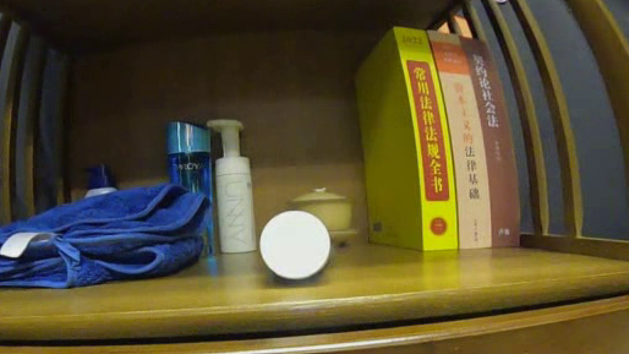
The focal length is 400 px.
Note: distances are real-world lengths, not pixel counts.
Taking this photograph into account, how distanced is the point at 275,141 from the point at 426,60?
0.263 metres

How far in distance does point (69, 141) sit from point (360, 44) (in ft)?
1.614

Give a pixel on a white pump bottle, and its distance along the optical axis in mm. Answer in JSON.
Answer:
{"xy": [234, 190], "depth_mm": 523}

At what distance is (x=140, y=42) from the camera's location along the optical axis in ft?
1.877

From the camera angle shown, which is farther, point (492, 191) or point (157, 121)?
point (157, 121)

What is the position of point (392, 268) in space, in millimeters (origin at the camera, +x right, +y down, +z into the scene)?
(53, 69, 257)

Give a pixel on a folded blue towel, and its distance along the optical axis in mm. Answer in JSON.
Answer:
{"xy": [98, 239], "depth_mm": 267}

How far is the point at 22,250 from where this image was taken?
24.9cm

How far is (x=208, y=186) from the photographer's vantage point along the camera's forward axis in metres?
0.516

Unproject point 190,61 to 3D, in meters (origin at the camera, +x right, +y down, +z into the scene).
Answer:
(-0.186, -0.223, 0.588)

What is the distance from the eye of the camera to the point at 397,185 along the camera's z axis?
1.510 feet

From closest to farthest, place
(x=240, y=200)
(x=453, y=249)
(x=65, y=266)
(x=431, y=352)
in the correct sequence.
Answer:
(x=431, y=352) → (x=65, y=266) → (x=453, y=249) → (x=240, y=200)

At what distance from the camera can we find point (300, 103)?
59.9 centimetres

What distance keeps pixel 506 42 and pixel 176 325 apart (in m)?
0.486

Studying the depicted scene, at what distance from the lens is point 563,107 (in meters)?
0.336

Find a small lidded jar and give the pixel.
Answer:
[323,208]

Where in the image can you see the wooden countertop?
[453,282]

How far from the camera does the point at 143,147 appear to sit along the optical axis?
55.8 cm

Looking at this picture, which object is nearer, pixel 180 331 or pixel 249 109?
pixel 180 331

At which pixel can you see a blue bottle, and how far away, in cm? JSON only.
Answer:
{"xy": [190, 159], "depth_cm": 50.1}

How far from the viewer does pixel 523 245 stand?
15.46 inches

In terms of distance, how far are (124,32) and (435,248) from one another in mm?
558
